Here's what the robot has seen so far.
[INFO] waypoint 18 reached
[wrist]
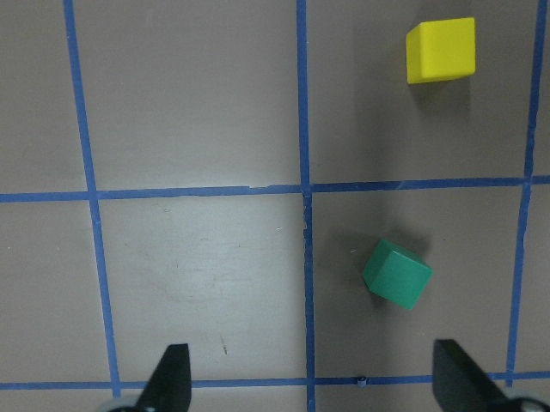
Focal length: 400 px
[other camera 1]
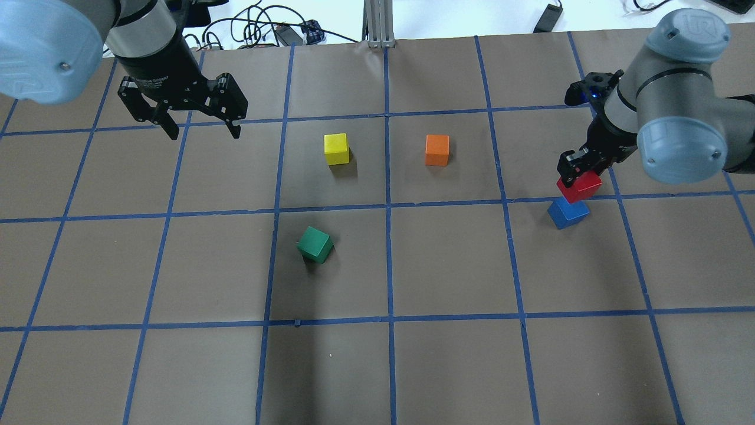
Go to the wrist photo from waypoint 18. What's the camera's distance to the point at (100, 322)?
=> Around 476 millimetres
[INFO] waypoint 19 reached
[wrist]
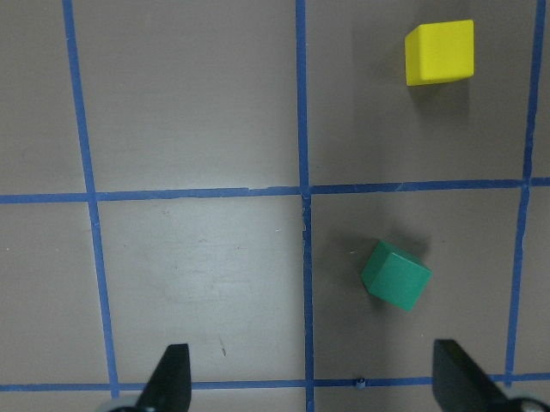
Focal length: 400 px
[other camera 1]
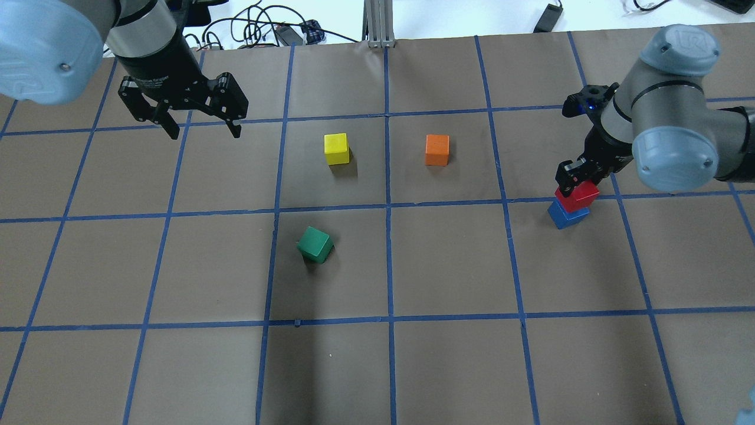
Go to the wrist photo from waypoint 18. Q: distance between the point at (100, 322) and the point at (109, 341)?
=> Around 26 millimetres
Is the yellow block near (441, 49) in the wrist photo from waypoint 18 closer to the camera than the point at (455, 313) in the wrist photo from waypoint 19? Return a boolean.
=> True
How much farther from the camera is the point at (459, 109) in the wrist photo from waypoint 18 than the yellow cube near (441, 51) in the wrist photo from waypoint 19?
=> 57 millimetres
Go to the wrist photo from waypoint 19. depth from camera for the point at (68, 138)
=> Around 434 millimetres
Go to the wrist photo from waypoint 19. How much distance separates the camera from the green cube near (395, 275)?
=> Around 407 millimetres
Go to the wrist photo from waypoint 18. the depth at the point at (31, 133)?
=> Around 434 millimetres
